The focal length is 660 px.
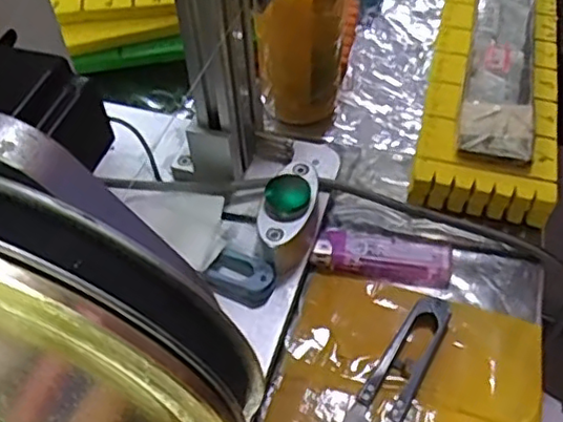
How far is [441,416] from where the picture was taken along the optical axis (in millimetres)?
307

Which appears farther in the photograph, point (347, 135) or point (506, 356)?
point (347, 135)

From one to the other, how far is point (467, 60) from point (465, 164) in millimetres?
91

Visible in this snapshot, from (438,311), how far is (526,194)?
0.291 ft

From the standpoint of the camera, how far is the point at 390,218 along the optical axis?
0.385 m

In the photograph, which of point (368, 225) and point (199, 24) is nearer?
point (199, 24)

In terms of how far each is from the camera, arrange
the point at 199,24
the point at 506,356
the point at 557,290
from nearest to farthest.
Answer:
the point at 199,24 → the point at 506,356 → the point at 557,290

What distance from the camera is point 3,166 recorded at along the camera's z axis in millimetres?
132

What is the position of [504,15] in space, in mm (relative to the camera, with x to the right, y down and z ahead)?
(159, -139, 461)

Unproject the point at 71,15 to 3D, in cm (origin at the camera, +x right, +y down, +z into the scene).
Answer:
(-13.9, -13.0, 44.0)

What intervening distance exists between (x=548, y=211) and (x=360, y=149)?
0.122 meters

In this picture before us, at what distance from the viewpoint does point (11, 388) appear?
0.122 meters

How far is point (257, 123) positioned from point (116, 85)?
0.139 meters

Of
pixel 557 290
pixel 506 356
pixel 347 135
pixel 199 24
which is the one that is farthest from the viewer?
pixel 557 290

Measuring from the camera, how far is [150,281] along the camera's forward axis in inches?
5.43

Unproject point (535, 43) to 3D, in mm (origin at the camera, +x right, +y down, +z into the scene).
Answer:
(174, -115, 445)

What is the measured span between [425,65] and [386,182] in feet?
0.388

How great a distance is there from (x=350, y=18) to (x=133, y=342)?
41.2 centimetres

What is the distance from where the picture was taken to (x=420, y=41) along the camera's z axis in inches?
19.80

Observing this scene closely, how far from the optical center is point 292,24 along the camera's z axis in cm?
37.8

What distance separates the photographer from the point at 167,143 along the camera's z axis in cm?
40.1

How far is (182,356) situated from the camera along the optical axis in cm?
13.4

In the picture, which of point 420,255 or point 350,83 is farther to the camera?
point 350,83
